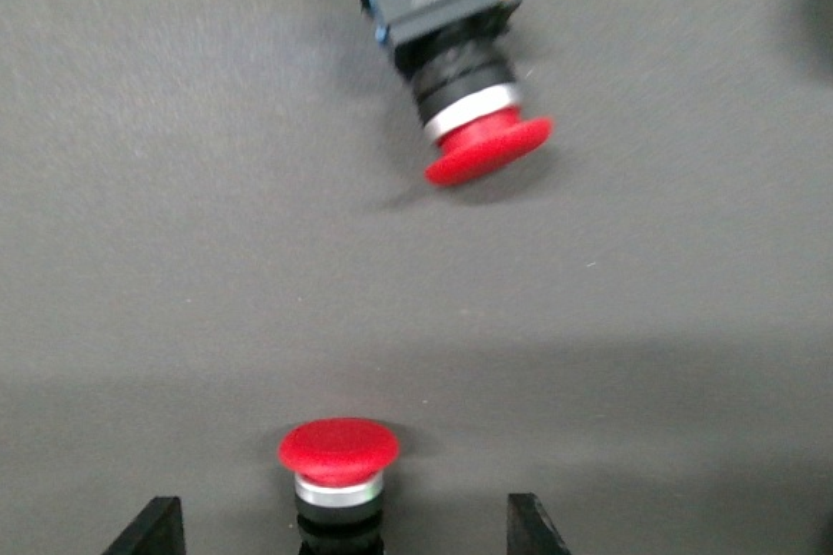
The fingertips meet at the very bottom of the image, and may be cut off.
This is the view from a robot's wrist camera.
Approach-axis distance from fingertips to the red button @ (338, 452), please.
1.3 cm
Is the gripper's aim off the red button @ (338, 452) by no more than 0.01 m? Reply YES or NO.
NO
